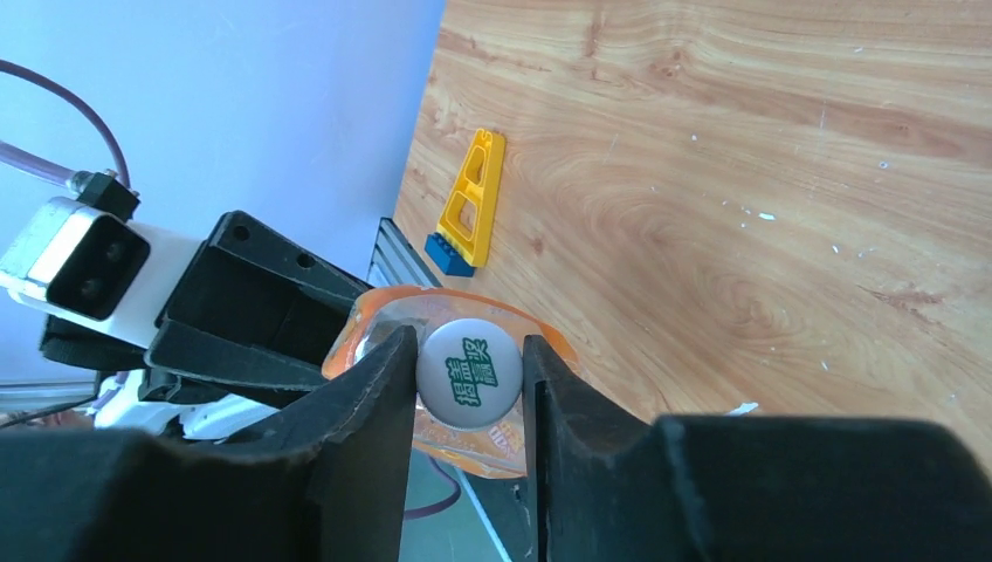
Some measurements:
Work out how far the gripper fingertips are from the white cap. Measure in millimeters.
18 millimetres
